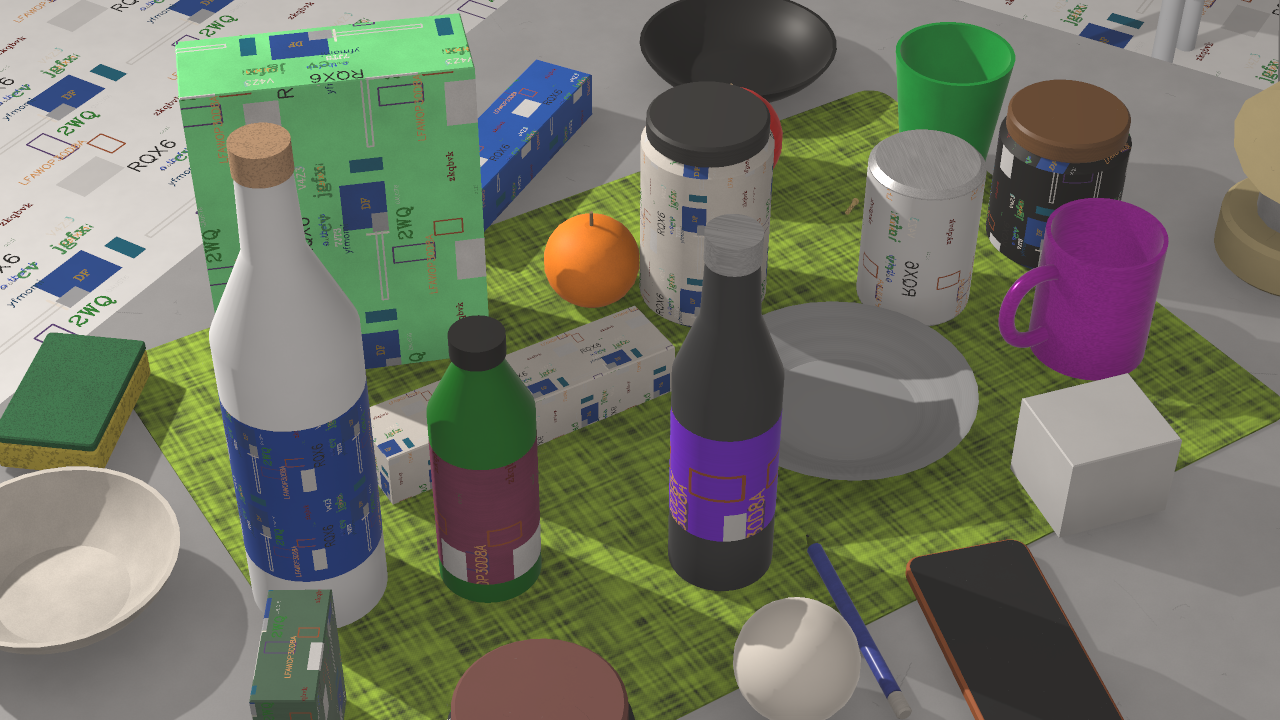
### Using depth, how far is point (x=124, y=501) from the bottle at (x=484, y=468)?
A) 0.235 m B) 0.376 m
A

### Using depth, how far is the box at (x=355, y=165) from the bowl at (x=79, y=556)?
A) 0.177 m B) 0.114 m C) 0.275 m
C

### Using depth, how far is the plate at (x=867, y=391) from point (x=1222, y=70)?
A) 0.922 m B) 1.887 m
B

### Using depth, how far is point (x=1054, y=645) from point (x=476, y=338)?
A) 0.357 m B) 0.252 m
A

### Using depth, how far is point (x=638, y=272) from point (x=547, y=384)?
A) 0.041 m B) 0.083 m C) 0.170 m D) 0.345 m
C

